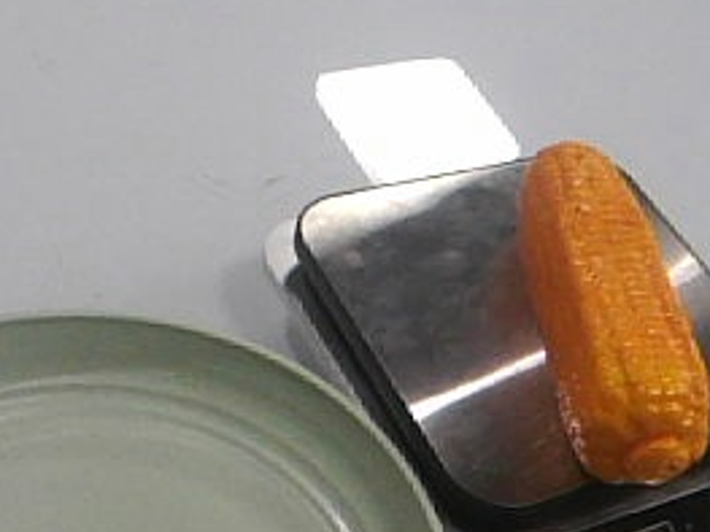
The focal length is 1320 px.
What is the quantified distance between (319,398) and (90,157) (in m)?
0.169

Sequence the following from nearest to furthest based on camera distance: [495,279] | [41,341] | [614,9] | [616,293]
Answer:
[616,293] < [41,341] < [495,279] < [614,9]

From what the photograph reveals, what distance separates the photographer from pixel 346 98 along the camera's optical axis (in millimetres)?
575

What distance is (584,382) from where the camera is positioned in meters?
0.371

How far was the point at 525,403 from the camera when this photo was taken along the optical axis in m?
0.401

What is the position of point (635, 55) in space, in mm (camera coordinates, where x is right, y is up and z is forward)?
(136, 102, 638)

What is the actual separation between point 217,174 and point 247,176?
0.037 feet

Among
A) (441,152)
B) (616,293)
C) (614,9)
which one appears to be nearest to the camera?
(616,293)

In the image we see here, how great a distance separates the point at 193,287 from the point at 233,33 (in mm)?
165

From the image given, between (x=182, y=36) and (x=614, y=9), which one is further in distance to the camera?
(x=614, y=9)

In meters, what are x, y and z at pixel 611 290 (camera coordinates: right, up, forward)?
(0.076, -0.007, 0.387)

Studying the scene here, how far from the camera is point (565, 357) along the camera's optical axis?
1.265 ft

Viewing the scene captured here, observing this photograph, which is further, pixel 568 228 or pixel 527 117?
pixel 527 117

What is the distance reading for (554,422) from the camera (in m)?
0.398

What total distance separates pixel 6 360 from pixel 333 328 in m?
0.099

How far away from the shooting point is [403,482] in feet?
1.251

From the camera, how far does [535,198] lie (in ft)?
1.404

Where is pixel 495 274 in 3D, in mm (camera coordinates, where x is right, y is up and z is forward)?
(47, -3, 442)

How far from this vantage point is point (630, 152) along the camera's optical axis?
57.9 centimetres

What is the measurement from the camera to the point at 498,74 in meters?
0.608

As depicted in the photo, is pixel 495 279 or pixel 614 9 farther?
pixel 614 9

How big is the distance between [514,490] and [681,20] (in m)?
0.371

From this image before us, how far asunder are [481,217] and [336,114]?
123 mm
